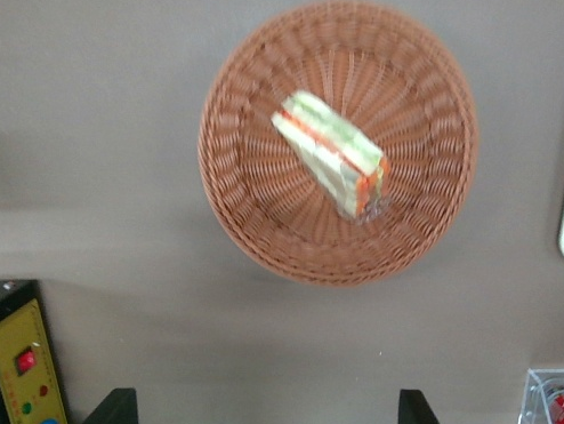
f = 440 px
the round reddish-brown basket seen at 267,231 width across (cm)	29
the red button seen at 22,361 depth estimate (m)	0.53
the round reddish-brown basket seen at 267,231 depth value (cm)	52
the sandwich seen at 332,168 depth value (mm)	413
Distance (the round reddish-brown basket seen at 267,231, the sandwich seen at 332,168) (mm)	138
